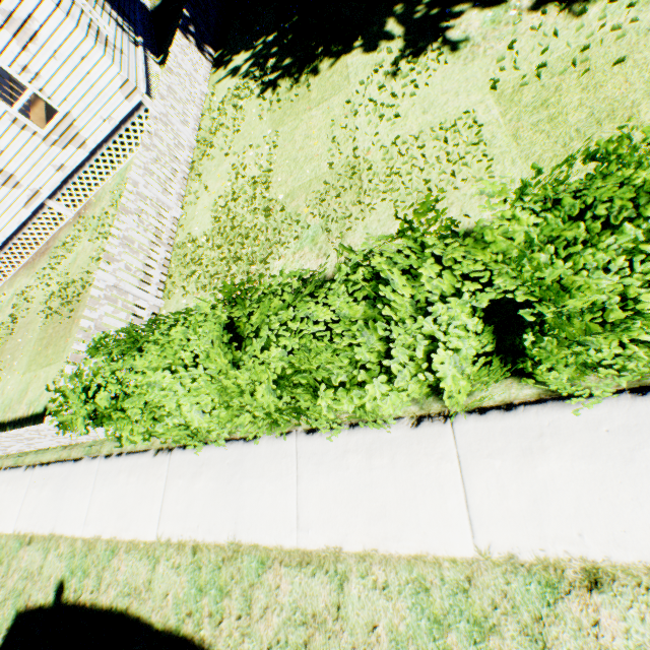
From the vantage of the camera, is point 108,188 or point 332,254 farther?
point 108,188

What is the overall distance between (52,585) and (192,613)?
3038mm

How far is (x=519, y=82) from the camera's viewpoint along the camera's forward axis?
440 cm

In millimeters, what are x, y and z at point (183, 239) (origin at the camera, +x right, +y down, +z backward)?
(-3169, -1920, -7270)

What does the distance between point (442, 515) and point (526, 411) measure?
46.8 inches

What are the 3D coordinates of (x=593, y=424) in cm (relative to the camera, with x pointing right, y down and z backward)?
(218, 80, -264)

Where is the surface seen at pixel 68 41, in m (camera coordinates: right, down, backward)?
(-6.76, -7.49, -8.57)

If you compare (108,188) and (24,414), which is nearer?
(24,414)

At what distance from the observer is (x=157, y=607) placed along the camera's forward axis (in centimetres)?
394

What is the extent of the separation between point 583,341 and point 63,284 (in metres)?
12.3

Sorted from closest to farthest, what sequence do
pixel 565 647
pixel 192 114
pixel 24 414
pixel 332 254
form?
pixel 565 647, pixel 332 254, pixel 24 414, pixel 192 114

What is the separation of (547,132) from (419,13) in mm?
4276

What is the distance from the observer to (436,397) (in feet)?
10.8

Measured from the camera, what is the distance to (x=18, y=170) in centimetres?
1030

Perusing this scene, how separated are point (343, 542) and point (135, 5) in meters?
24.7

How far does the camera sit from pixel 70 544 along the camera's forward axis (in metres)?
5.11

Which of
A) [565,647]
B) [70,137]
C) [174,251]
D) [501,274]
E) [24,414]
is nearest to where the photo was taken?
[501,274]

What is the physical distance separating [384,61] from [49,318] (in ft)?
35.1

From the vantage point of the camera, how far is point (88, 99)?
377 inches

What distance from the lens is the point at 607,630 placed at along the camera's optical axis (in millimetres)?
2197

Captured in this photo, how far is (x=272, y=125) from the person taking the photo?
285 inches

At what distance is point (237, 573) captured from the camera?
3615 millimetres

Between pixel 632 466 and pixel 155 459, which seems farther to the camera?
pixel 155 459
